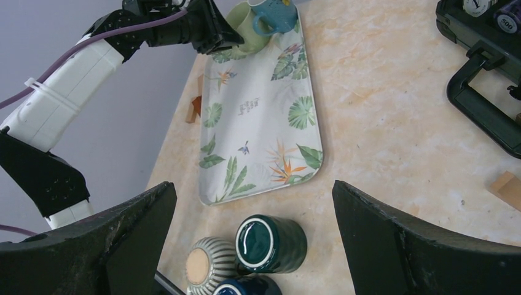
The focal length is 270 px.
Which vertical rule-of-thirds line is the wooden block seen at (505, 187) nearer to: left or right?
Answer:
Right
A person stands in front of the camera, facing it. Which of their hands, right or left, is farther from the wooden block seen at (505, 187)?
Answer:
Right
